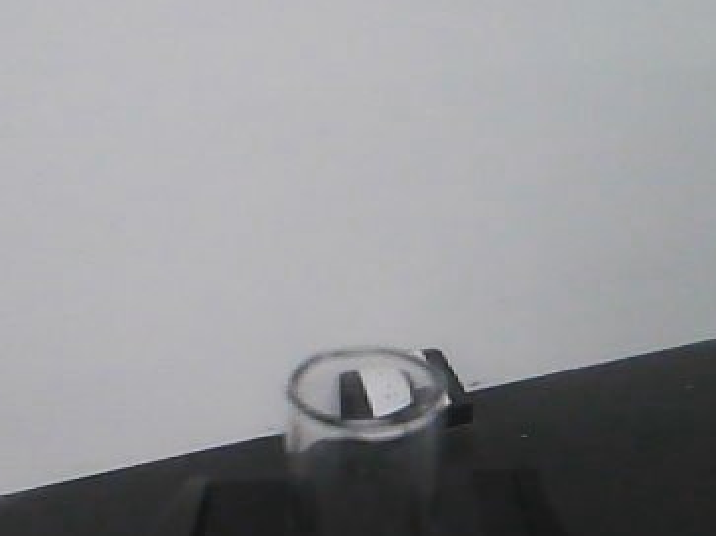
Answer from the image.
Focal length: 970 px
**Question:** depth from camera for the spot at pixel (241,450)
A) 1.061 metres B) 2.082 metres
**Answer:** A)

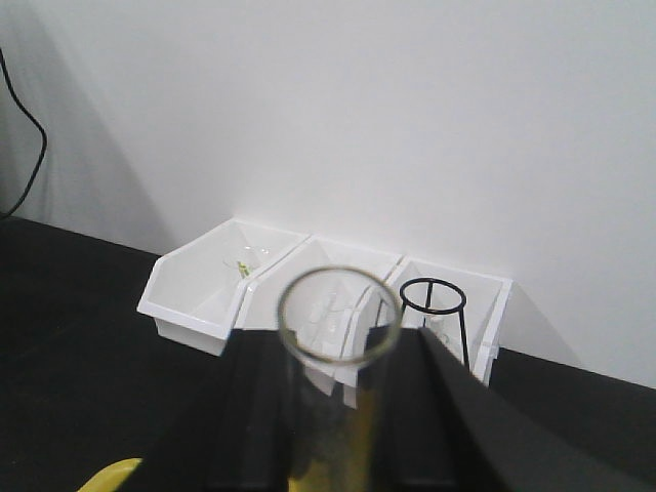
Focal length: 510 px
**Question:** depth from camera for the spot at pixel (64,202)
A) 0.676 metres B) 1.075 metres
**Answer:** B)

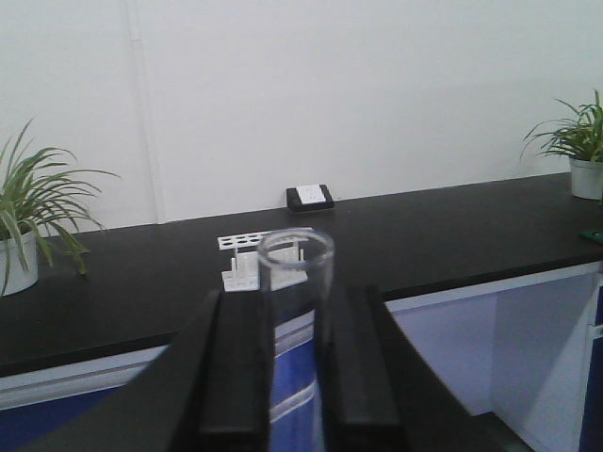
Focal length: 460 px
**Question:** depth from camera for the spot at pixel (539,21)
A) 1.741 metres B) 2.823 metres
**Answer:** A)

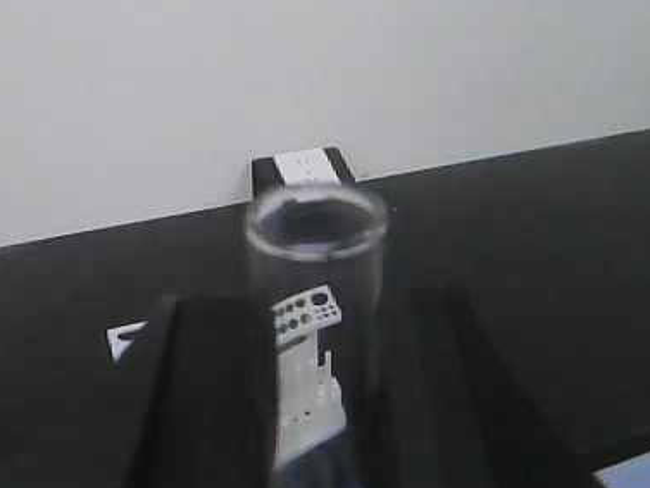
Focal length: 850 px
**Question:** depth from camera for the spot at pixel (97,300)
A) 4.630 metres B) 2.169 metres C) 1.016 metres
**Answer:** C)

